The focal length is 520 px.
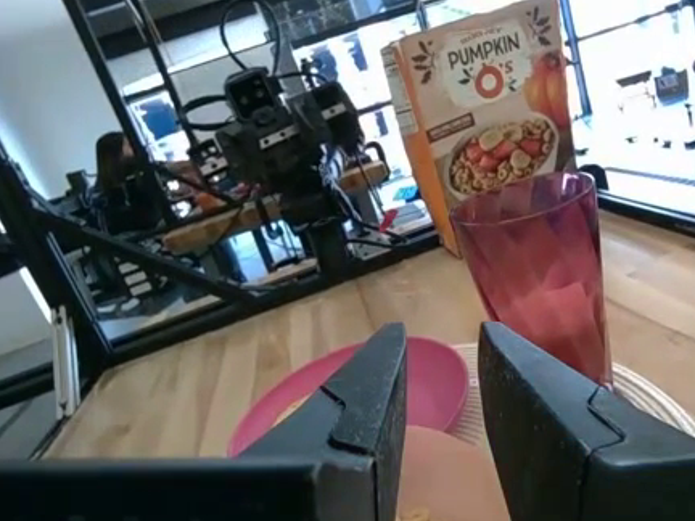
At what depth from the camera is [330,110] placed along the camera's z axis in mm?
590

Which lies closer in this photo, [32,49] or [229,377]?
[229,377]

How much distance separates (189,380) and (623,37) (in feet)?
14.67

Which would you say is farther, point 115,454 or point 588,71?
point 588,71

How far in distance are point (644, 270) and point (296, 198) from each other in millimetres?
457

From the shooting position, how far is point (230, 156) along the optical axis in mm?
572

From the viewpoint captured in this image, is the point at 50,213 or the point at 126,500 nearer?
the point at 126,500

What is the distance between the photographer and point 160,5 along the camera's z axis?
3.57 m

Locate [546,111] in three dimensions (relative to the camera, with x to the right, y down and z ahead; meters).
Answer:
(0.282, -0.211, 0.703)

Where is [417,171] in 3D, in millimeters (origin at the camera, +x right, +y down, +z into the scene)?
(104, -130, 747)

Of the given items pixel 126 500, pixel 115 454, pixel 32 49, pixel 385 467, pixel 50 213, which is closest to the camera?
pixel 126 500

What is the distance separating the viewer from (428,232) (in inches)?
33.68

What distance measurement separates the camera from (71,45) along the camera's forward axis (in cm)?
358.0

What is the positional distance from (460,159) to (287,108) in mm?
256

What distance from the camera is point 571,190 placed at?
0.33 meters

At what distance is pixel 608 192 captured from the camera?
741 mm

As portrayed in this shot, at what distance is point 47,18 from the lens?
3.52m

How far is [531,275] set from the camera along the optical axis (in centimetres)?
30.5

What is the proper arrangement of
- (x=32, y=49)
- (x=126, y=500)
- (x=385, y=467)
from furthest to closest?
1. (x=32, y=49)
2. (x=385, y=467)
3. (x=126, y=500)

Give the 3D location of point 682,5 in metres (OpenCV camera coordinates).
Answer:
(2.447, -1.868, 3.496)

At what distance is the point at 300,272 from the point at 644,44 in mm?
4155

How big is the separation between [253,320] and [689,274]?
0.60 meters

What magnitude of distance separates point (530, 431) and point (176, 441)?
542mm
